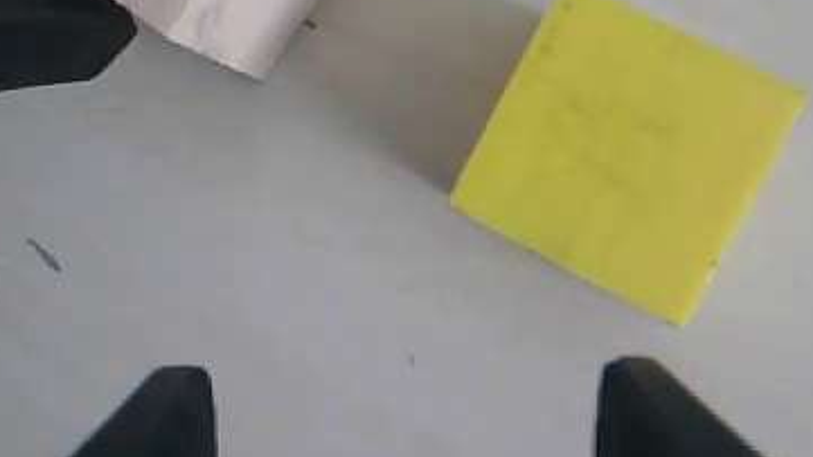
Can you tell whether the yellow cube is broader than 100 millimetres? nope
